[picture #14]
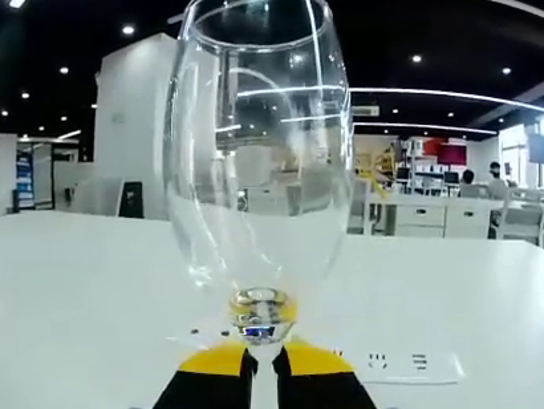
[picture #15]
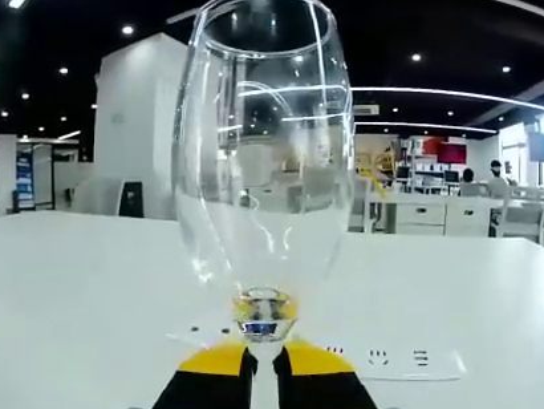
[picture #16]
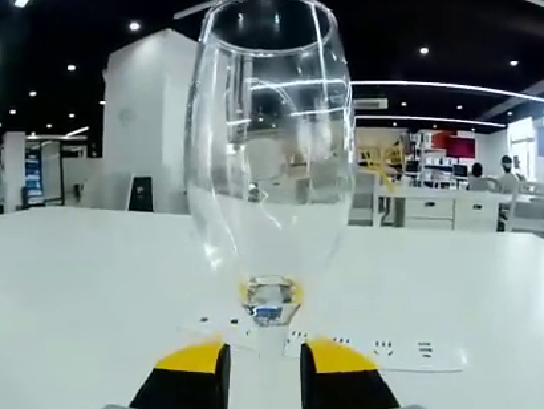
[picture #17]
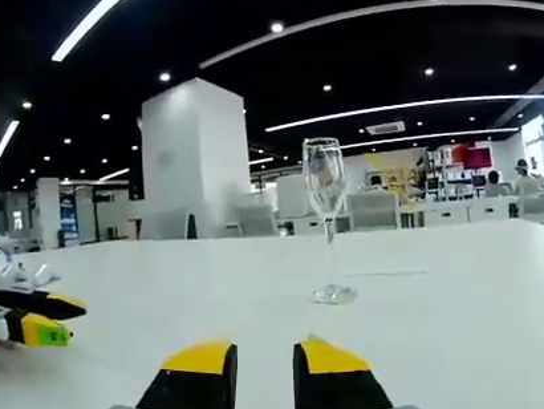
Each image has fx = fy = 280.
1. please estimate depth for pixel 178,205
291 cm
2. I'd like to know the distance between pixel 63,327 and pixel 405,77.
455 cm
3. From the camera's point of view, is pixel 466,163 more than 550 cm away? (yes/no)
No
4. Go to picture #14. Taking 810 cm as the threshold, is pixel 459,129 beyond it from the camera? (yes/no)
No
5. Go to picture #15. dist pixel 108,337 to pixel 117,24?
340 cm
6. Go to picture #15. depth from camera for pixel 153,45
229 cm
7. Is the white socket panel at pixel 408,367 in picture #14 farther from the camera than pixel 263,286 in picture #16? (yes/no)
Yes
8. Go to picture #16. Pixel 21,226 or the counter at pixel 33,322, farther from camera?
Pixel 21,226
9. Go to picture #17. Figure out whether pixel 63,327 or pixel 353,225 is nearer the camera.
Pixel 63,327
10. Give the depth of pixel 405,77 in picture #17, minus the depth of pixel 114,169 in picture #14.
112 cm
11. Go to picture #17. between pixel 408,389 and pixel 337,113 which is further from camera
Pixel 337,113
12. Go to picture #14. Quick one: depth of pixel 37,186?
401 cm
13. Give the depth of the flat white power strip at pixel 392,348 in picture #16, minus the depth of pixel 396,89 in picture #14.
-389 cm
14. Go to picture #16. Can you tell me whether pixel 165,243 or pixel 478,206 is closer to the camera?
Pixel 165,243
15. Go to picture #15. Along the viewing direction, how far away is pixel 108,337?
24 cm
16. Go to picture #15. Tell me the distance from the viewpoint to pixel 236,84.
8 cm
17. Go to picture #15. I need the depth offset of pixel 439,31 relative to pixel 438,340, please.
219 cm
